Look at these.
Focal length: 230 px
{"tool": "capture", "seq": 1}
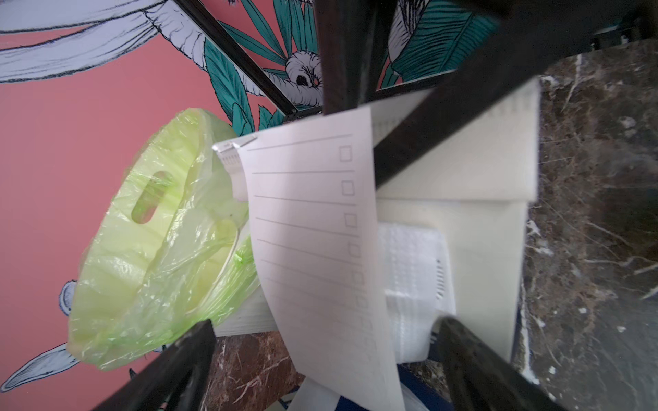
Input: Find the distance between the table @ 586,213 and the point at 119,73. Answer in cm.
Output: 78.8
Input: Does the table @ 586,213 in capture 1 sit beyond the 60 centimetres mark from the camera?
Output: No
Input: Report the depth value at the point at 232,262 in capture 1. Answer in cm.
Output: 22.2
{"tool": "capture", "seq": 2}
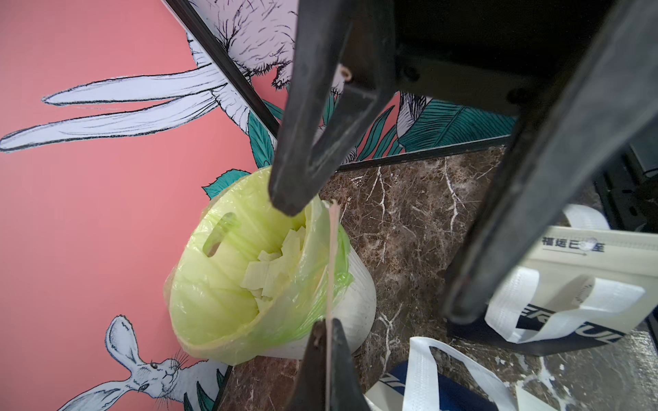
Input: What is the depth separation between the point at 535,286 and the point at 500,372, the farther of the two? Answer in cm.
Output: 14.9
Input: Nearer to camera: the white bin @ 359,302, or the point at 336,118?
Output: point at 336,118
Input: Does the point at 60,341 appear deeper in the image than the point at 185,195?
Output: No
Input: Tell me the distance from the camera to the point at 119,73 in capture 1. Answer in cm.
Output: 46.5
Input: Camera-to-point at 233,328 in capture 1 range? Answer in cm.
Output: 27.7
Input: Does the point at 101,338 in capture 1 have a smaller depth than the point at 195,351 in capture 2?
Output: Yes
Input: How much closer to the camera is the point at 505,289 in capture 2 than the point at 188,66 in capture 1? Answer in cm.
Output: 35.4
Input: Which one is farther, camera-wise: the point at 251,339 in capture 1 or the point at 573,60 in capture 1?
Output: point at 251,339 in capture 1
